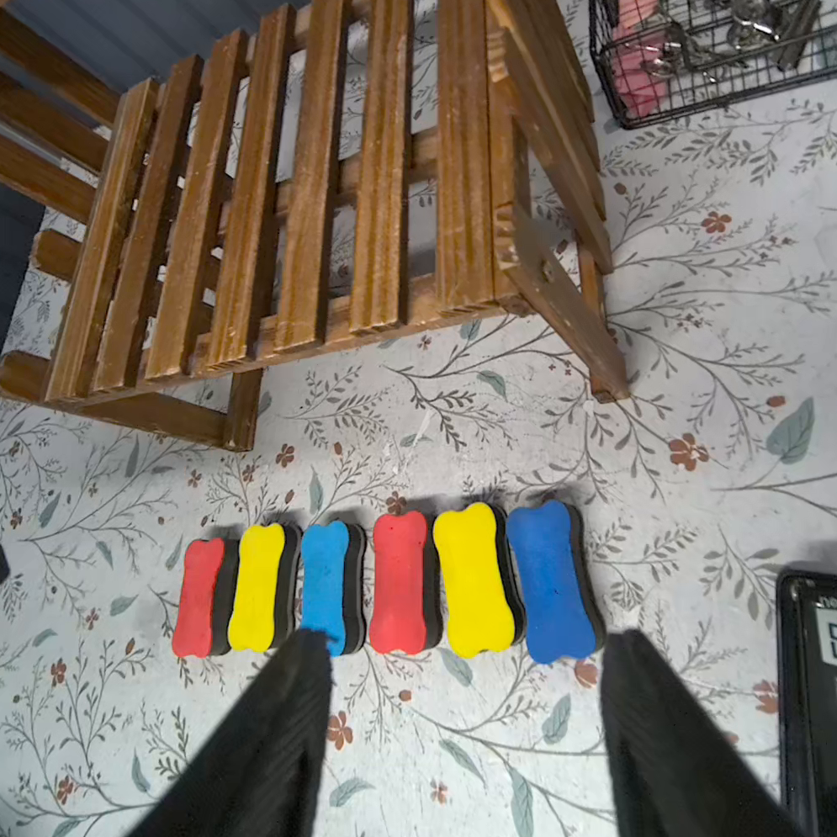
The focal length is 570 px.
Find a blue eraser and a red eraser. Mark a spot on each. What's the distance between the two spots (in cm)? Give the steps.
Blue eraser: pixel (542, 529), depth ≈ 29.9 cm
Red eraser: pixel (403, 627), depth ≈ 31.7 cm
Gap in the image plane ≈ 9.5 cm
Depth gap = 31.7 - 29.9 = 1.8 cm
Distance = sqrt(gap in the image plane^2 + depth gap^2) = sqrt(9.5^2 + 1.8^2) = 9.7 cm
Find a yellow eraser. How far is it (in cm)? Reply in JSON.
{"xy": [481, 624], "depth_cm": 29.9}
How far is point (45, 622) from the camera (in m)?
0.481
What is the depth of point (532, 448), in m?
0.340
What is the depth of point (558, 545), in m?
0.293
